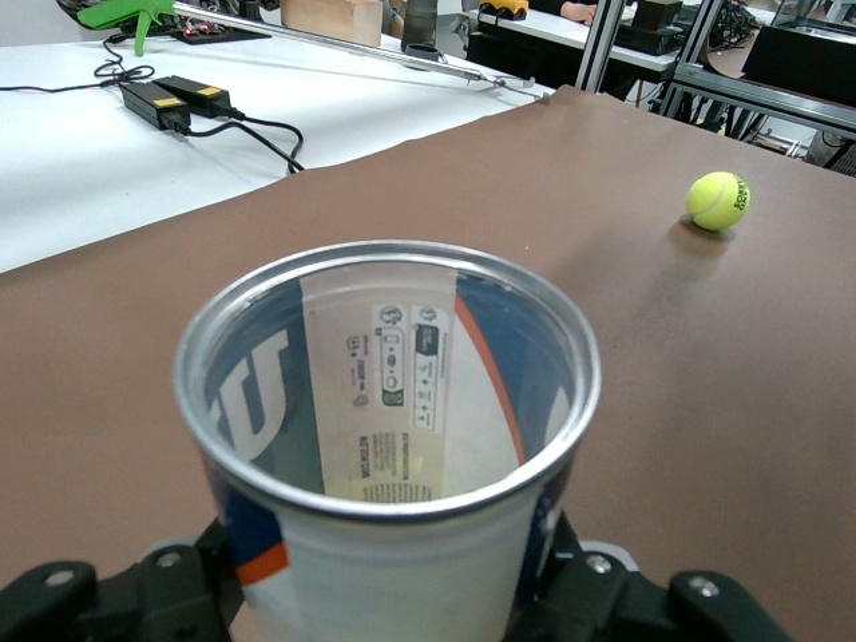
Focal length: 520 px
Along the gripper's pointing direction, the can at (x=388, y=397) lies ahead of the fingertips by 0.9 centimeters.
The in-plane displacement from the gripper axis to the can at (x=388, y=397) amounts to 0.4 centimeters to the left and 3.8 centimeters up.
